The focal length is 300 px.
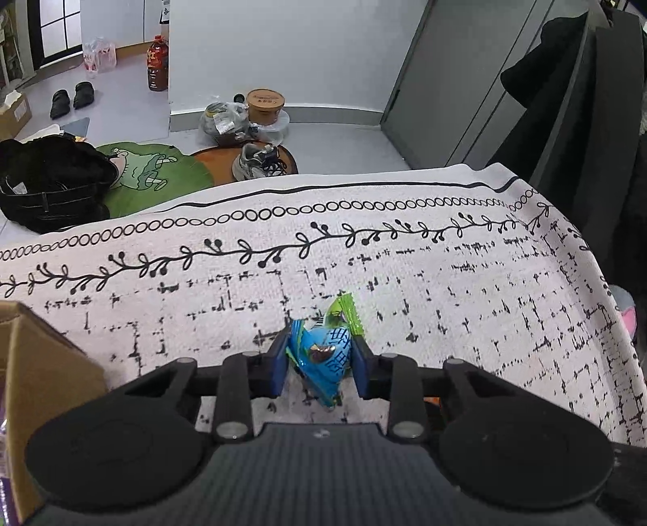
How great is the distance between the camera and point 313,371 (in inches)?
5.21

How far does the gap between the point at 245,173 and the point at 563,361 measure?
0.829 meters

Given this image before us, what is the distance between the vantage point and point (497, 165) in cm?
32.4

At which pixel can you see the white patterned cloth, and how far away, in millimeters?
(445, 291), 201 millimeters

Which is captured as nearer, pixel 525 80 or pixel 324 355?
pixel 324 355

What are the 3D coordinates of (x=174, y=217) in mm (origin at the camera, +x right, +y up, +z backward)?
(-108, 38, -201)

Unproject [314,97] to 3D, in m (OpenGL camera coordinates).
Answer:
(-0.022, 0.690, -1.065)

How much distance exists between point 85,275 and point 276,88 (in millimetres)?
1075

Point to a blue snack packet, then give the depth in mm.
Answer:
(324, 360), 130 mm

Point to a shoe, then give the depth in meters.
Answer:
(259, 164), 0.764 meters

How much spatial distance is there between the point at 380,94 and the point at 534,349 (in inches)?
48.70

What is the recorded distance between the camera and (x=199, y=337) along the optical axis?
16.5 cm

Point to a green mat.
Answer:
(154, 174)

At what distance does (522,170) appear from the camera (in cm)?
39.8

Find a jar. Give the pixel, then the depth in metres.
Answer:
(265, 105), 0.870 metres

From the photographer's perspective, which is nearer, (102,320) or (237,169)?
(102,320)

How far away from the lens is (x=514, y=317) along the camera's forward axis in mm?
208

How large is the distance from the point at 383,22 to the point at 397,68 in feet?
0.760

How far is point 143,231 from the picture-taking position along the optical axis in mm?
188

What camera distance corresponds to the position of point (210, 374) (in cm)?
9.2

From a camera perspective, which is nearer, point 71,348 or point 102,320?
point 71,348

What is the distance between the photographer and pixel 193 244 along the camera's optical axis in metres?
0.188

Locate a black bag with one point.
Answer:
[49,186]
